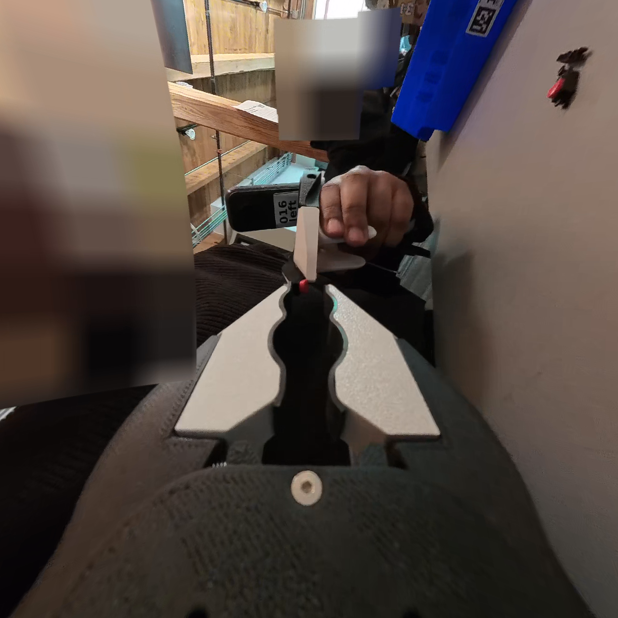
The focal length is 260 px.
depth at the spot at (x=219, y=443): 6.2 centimetres
sensor-to-spot at (x=320, y=213) distance: 21.2 centimetres
estimated depth of the spot at (x=363, y=334): 9.5 centimetres
